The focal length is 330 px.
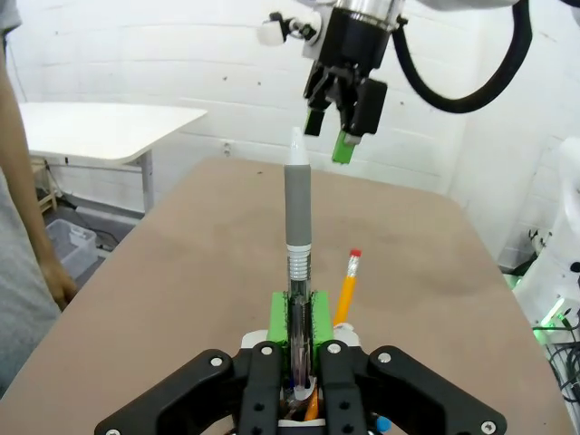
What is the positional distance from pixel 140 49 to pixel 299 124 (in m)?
0.938

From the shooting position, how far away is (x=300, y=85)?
146.2 centimetres

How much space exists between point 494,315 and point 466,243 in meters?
0.186

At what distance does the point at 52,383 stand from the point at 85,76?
1.885 metres

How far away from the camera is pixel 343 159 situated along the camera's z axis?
357 millimetres

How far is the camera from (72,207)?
1.958 meters

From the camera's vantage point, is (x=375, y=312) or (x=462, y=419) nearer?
(x=462, y=419)

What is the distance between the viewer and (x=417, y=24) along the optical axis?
1.248m

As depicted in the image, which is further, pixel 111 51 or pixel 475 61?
pixel 111 51

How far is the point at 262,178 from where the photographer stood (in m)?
0.627

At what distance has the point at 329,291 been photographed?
0.384 m

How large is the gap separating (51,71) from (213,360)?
2230 millimetres

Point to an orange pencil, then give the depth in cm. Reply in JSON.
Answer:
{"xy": [344, 288], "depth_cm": 20.2}

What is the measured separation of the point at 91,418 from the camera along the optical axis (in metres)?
0.201

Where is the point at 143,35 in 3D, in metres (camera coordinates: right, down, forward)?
(-0.751, -0.960, 1.385)

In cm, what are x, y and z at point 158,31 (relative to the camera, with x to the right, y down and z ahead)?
(-66.3, -96.3, 137.0)

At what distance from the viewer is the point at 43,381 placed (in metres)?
0.213
